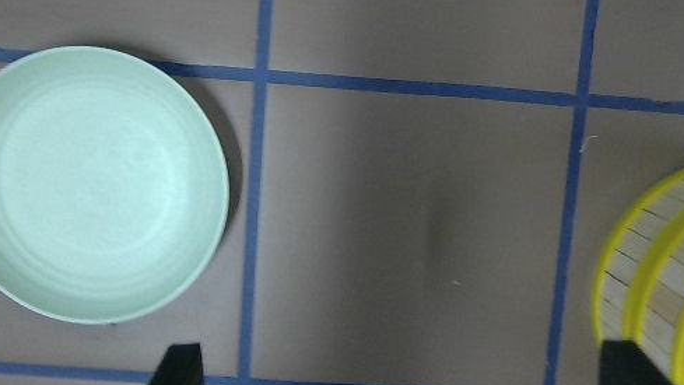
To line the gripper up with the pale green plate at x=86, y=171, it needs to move 8 in to the left.
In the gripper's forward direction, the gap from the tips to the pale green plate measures 13 in.
